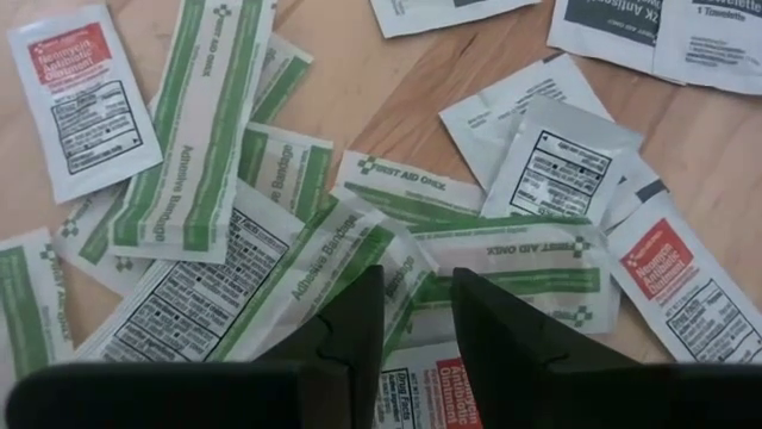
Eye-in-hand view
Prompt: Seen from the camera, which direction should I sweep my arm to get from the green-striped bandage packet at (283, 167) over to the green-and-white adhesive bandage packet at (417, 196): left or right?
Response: right

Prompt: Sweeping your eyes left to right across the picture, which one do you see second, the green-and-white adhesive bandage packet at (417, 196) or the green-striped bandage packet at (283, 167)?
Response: the green-and-white adhesive bandage packet

